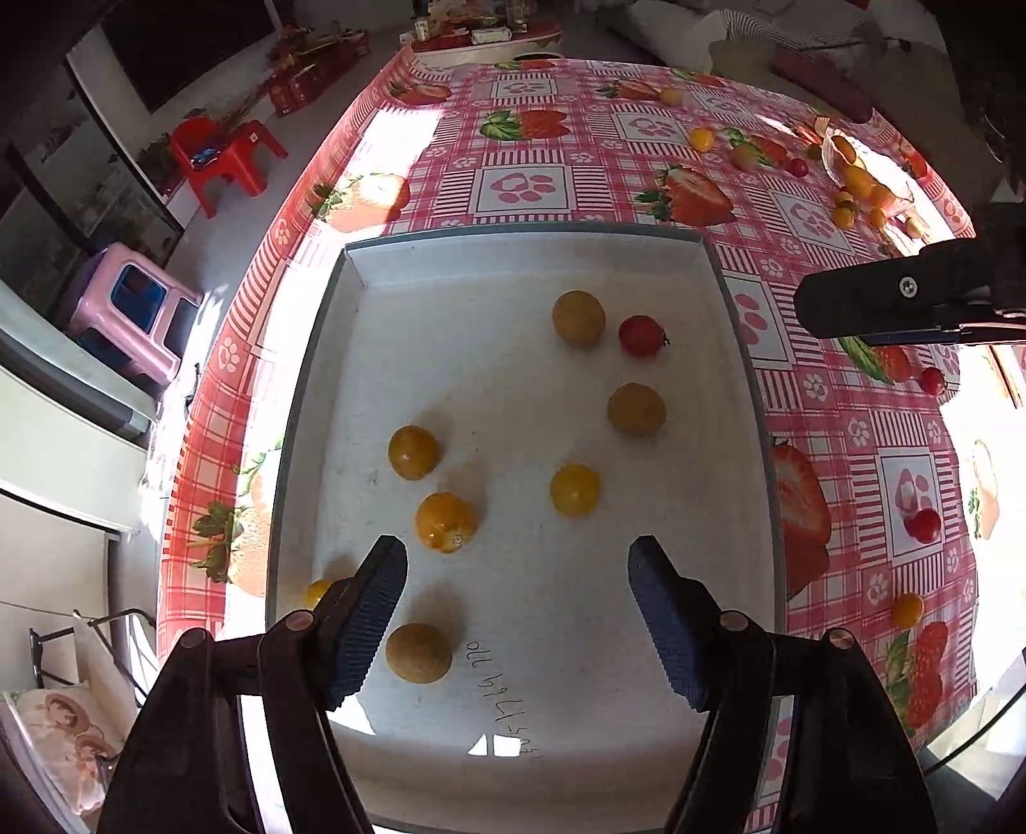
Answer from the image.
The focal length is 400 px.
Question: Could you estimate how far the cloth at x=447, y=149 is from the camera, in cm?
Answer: roughly 28.8 cm

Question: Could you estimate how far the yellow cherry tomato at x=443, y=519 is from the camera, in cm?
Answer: roughly 15.0 cm

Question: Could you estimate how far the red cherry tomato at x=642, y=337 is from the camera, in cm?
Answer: roughly 18.0 cm

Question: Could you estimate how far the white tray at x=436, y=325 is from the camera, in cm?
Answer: roughly 21.1 cm

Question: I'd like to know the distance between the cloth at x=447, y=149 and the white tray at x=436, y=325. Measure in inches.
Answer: roughly 8.5 in

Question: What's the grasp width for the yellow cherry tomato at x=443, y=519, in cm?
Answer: roughly 2.4 cm

